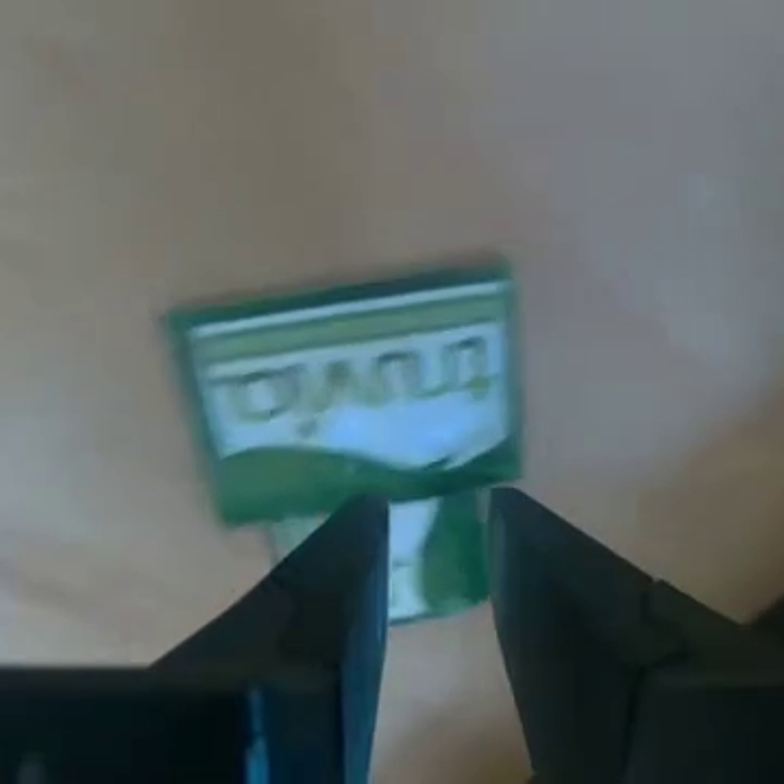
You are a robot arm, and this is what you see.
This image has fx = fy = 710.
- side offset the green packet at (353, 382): 1.4 cm to the left
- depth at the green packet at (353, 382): 10.6 cm
